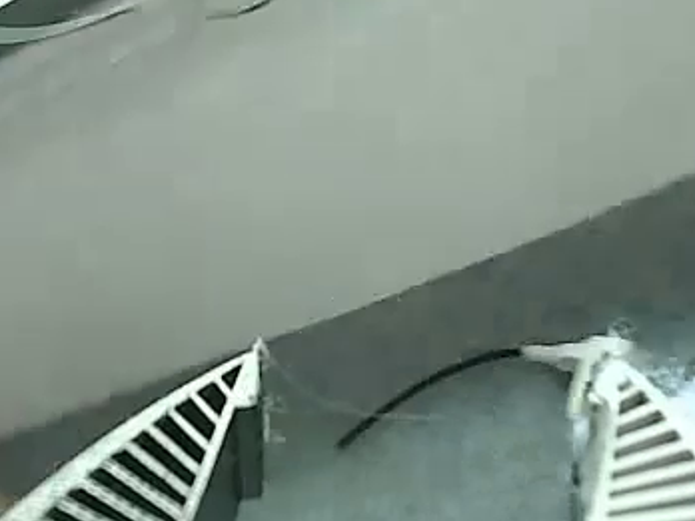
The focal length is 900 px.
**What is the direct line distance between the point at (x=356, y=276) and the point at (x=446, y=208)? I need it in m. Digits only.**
0.075

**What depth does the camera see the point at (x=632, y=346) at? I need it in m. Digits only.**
0.482

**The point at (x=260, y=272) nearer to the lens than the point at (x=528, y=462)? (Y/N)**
N

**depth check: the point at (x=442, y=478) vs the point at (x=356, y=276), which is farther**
point at (x=356, y=276)

